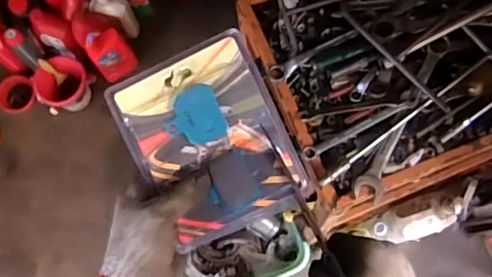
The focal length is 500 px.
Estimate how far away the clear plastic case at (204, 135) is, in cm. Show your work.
Edge pixels: (164, 61), (245, 228)
Actual span ≈ 17.1 cm
Span in pixels = √((245 − 164)² + (228 − 61)²) = 186 px
Distance from the camera = focal length × actual span / span in pixels = 500 × 17.1 / 186 = 46.0 cm
